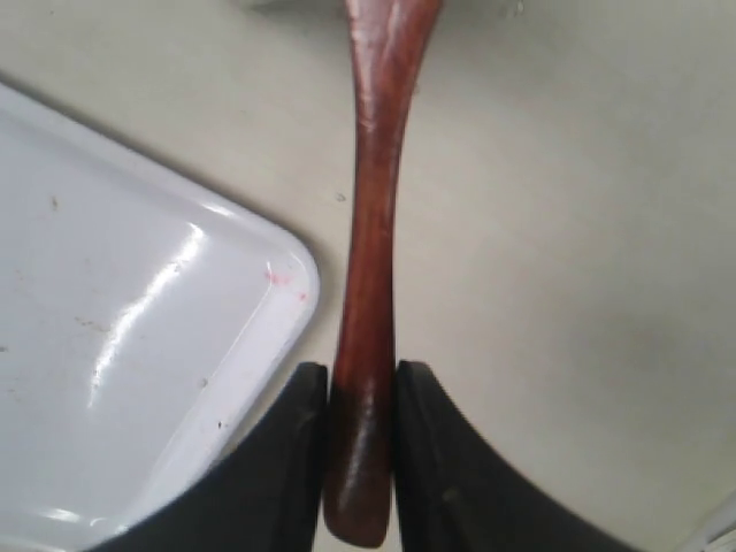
Along the viewing direction, how far away is the surface at (x=677, y=353)?
A) 0.305 meters
B) 0.140 meters
C) 0.207 meters
D) 0.095 meters
-> A
how far away is the surface at (x=281, y=362) from the camera in this shot
A) 0.369 meters
B) 0.245 meters
C) 0.556 meters
D) 0.837 meters
-> B
For the log: distance between the surface at (x=677, y=353) and the surface at (x=430, y=202)?
A) 0.084 meters
B) 0.171 meters
-> B
